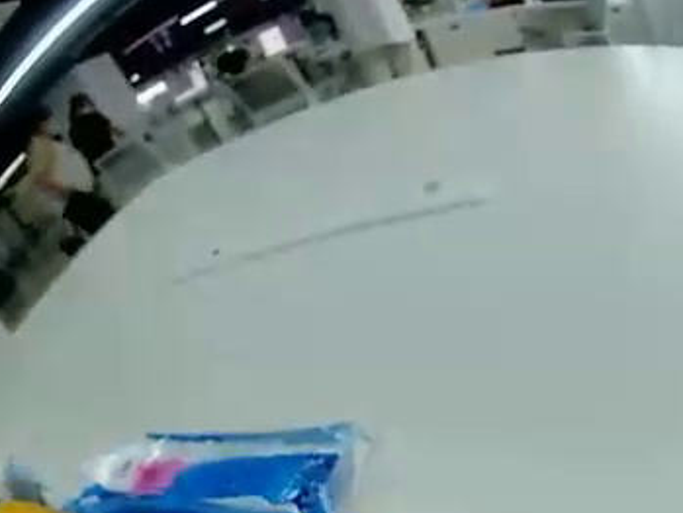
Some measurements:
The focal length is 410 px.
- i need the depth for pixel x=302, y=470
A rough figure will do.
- 5 in
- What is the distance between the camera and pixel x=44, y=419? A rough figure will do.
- 11 in
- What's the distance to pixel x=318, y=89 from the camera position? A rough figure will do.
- 101 in
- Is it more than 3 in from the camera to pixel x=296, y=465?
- yes
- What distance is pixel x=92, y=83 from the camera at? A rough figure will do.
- 125 in
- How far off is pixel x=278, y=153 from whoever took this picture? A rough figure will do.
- 24 in
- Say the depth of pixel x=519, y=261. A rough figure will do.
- 8 in
